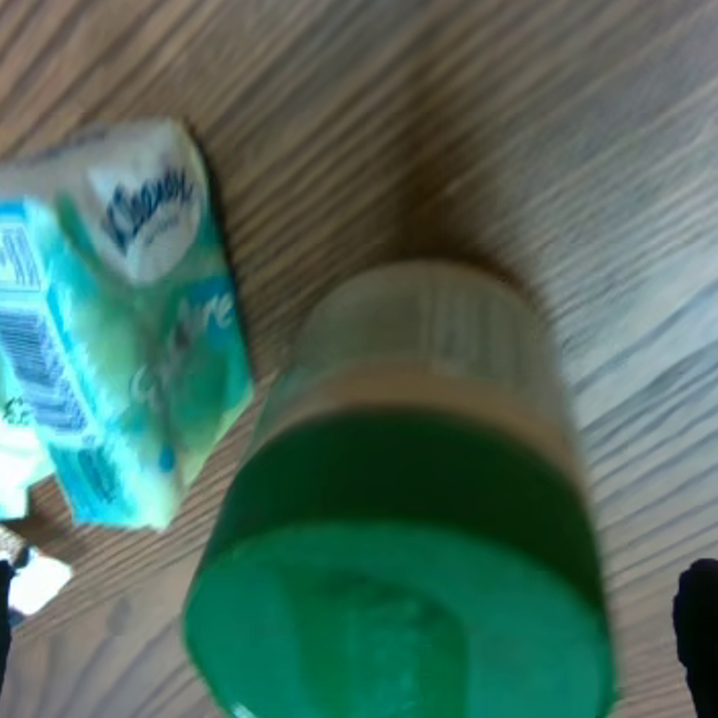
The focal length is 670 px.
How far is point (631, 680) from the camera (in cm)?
21.8
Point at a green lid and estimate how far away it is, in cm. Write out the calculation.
Location: (395, 596)
Opposite edges: (201, 564), (596, 564)
Size in pixels = 596 - 201 = 395 px
Actual size ~ 5.5 cm
Distance = focal length * actual size / size in pixels = 670 * 5.5 / 395 = 9.3 cm
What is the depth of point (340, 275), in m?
0.159
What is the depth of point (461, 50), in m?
0.131
